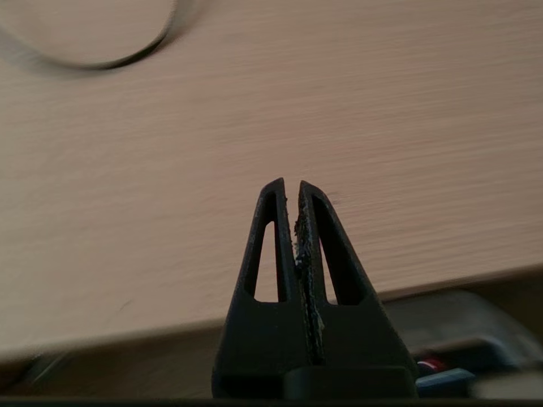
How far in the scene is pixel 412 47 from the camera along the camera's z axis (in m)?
0.351

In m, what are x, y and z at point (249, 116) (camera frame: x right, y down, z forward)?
(-0.019, -0.077, 0.325)

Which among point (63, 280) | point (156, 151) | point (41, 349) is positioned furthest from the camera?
point (156, 151)

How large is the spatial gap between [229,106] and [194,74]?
0.167ft

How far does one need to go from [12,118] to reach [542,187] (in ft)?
1.509

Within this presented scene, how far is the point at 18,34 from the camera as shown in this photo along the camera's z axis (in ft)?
1.183

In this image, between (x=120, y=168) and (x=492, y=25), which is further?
(x=492, y=25)

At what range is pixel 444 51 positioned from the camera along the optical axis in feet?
1.143

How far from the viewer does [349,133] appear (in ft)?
1.045

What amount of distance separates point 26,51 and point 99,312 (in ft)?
0.916

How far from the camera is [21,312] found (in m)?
0.253

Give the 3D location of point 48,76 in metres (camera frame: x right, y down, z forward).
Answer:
(-0.213, -0.122, 0.343)

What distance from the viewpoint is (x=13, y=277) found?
271 mm

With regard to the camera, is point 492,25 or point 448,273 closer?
point 448,273

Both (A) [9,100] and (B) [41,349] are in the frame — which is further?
(A) [9,100]

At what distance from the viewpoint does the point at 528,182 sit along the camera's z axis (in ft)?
0.984

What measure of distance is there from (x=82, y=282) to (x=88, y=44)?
233mm

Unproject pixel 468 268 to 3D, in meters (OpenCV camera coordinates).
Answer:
(0.146, 0.048, 0.274)

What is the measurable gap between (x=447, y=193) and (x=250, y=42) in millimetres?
227

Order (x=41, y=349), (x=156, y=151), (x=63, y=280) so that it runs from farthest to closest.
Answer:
(x=156, y=151) > (x=63, y=280) > (x=41, y=349)

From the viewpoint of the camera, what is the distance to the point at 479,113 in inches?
12.71

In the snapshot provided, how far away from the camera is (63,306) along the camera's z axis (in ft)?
0.833

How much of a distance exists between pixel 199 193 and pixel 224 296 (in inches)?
3.43
